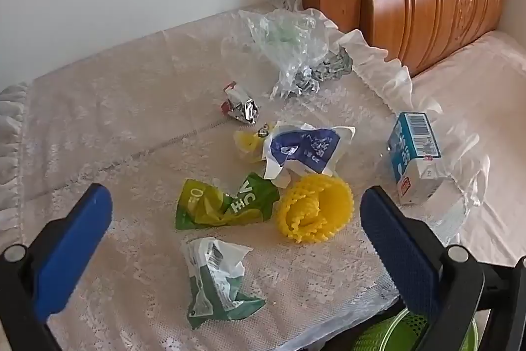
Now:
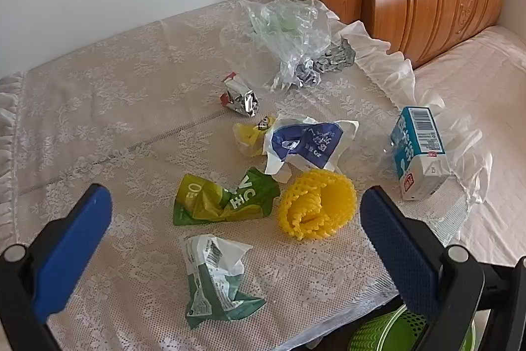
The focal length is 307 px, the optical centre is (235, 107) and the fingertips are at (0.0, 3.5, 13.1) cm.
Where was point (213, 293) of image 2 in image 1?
[214, 293]
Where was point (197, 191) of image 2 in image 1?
[199, 196]
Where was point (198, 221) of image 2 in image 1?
[200, 225]
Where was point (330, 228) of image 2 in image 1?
[328, 231]
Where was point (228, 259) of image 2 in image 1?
[229, 261]
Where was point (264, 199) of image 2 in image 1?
[264, 203]
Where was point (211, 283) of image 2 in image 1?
[212, 284]
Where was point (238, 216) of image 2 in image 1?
[239, 220]
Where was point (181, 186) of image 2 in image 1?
[184, 192]
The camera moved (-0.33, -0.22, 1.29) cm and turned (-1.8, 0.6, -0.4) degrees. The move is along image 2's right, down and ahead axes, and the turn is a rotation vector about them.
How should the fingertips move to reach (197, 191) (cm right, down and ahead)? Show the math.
Match in image 1: (199, 196)
Lens distortion: small
Without the rotation = (199, 196) rotated by (1.8, -0.6, 0.4) degrees = (195, 185)
Disparity in y = 185 - 191 = -6 px, too small to triangulate
Depth by eye ≈ 31.2 cm
Right of the camera ≈ -3.9 cm
Down from the camera ≈ 8.8 cm
Offset = (right, down, depth) - fingertips = (-3.9, 8.8, 31.2) - (0.0, 3.5, 13.1) = (-3.9, 5.3, 18.1) cm
Between the fingers? no
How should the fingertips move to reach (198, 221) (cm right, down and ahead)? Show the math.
Match in image 1: (200, 225)
Lens distortion: small
Without the rotation = (200, 225) rotated by (1.8, -0.6, 0.4) degrees = (196, 214)
Disparity in y = 214 - 221 = -7 px, too small to triangulate
Depth by eye ≈ 32.3 cm
Right of the camera ≈ -4.1 cm
Down from the camera ≈ 12.6 cm
Offset = (right, down, depth) - fingertips = (-4.1, 12.6, 32.3) - (0.0, 3.5, 13.1) = (-4.1, 9.1, 19.2) cm
Between the fingers? no
